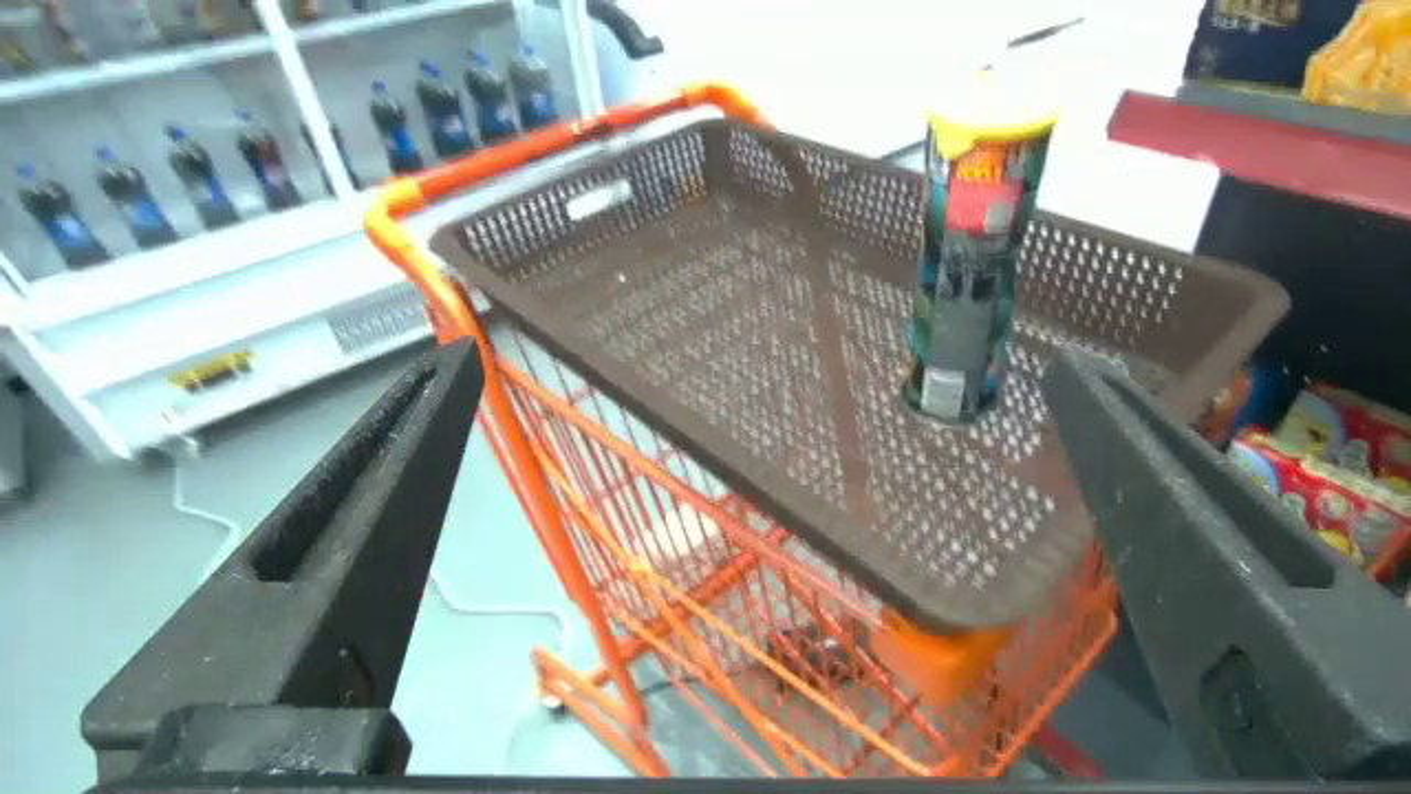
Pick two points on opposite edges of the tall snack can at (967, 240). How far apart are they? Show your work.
Actual span ≈ 21.3 cm
Edge pixels: (934, 417), (998, 84)
Span in the image = √((998 - 934)² + (417 - 84)²) = 339 px
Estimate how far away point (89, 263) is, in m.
1.54
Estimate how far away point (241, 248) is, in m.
1.56
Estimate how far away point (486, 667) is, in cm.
121.7
